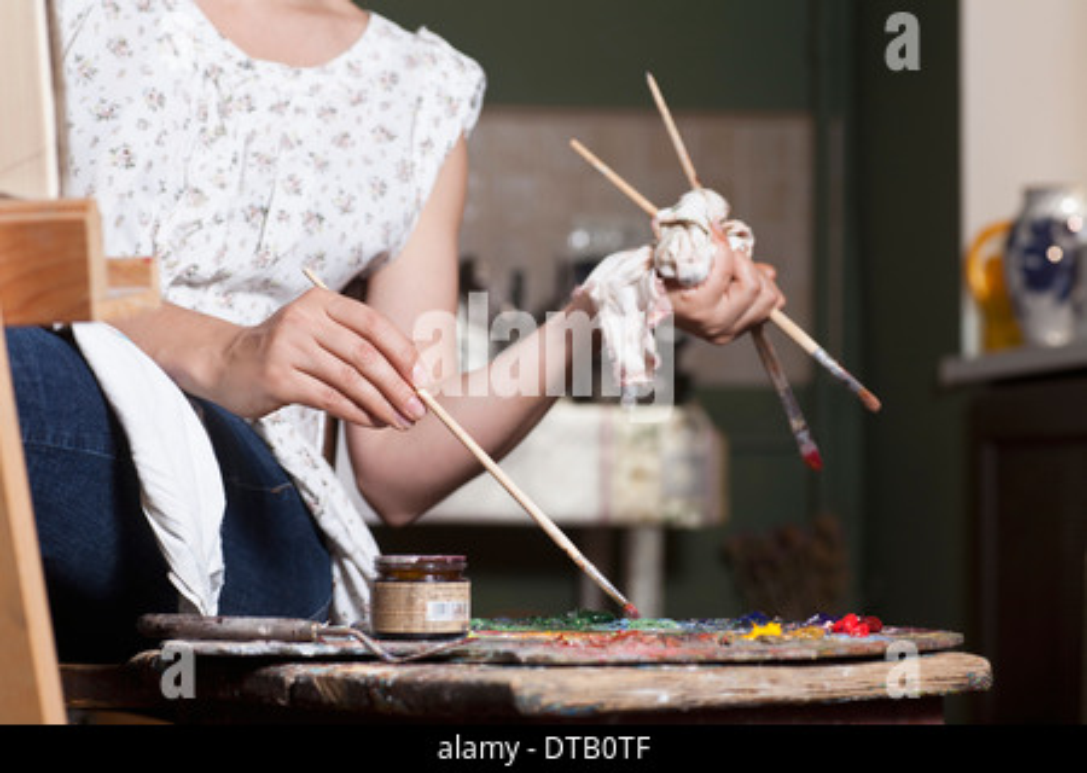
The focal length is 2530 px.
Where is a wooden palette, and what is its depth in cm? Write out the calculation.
Position in the image: (607, 643)
Edge pixels: (165, 643), (955, 643)
Size in the image = 955 - 165 = 790 px
Real size ≈ 43.9 cm
Depth = focal length · real size / size in the image = 2530 · 43.9 / 790 = 140.6 cm
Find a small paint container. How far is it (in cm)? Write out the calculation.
Position in the image: (421, 597)
Edge pixels: (373, 600), (469, 595)
Size in the image = √((469 - 373)² + (600 - 595)²) = 96 px
Real size ≈ 5.7 cm
Depth = focal length · real size / size in the image = 2530 · 5.7 / 96 = 150.2 cm
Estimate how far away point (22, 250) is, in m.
1.32
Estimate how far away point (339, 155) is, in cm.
218.0
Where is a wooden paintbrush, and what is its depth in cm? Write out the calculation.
Position in the image: (513, 489)
Edge pixels: (305, 269), (636, 617)
Size in the image = √((636 - 305)² + (617 - 269)²) = 480 px
Real size ≈ 30.8 cm
Depth = focal length · real size / size in the image = 2530 · 30.8 / 480 = 162.3 cm
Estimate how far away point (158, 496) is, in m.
1.64
